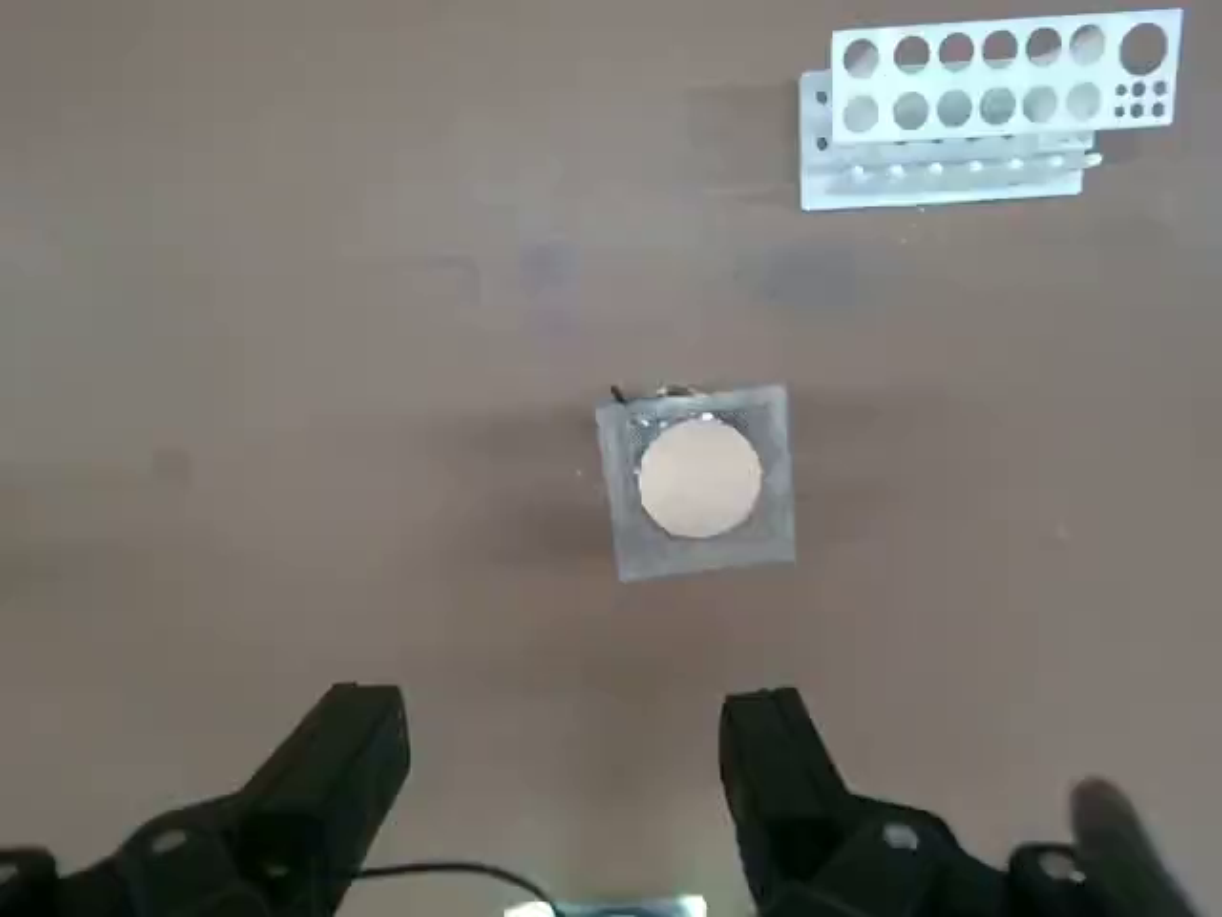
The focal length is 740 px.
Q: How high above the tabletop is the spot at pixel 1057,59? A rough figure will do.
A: roughly 10 cm
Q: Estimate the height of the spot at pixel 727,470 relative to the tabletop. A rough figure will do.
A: roughly 13 cm
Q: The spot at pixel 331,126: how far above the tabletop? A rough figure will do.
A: roughly 0 cm
